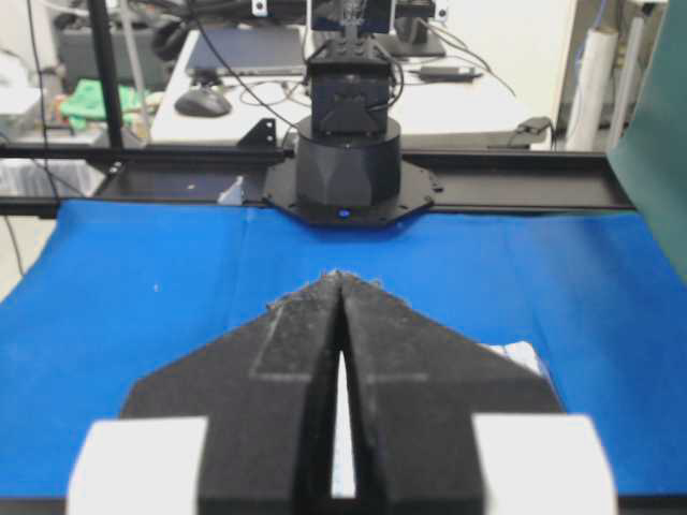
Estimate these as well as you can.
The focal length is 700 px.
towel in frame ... yes
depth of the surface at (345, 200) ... 83 cm
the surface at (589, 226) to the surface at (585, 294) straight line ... 15 cm
